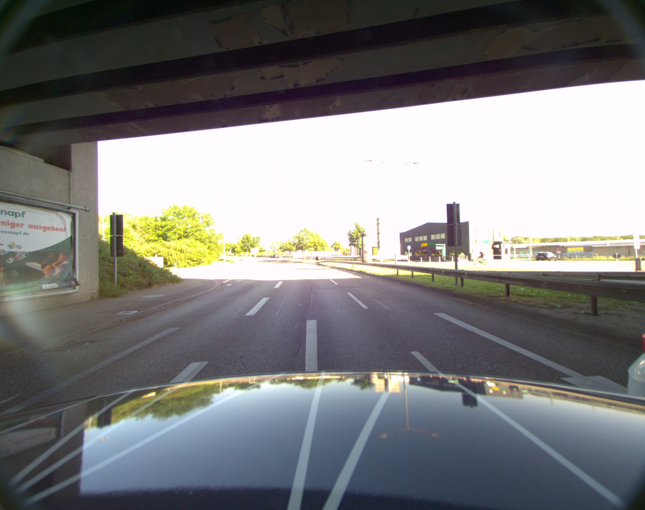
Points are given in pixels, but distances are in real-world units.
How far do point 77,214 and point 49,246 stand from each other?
1445mm

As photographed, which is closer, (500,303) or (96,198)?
(500,303)

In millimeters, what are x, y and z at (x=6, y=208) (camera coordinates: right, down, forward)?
(-8370, -1292, 5975)

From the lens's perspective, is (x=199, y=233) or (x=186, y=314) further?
(x=199, y=233)

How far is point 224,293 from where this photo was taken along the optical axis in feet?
38.2

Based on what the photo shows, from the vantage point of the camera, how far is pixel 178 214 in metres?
56.5

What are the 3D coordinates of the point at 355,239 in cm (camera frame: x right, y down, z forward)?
(785, -440, 5525)

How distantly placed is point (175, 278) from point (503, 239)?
54702 millimetres

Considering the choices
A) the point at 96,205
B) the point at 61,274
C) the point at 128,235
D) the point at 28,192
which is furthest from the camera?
the point at 128,235

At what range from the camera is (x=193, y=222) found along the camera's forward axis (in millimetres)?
50875

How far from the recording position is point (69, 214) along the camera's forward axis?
24.3 ft

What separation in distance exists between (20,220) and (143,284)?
18.3 ft

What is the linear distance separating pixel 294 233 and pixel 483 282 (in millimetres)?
54152

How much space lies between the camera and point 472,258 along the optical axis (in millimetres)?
40829

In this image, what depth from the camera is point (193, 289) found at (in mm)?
12187

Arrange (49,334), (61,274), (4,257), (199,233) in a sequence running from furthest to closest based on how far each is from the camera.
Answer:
(199,233) > (61,274) > (4,257) > (49,334)

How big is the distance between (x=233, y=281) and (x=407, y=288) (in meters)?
13.1

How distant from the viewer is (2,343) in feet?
14.9

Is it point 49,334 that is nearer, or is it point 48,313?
point 49,334

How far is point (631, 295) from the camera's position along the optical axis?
12.4ft

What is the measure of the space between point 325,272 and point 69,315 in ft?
61.0

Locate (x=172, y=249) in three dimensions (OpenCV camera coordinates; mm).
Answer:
(-27163, -1396, 40643)

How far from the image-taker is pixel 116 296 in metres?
8.93
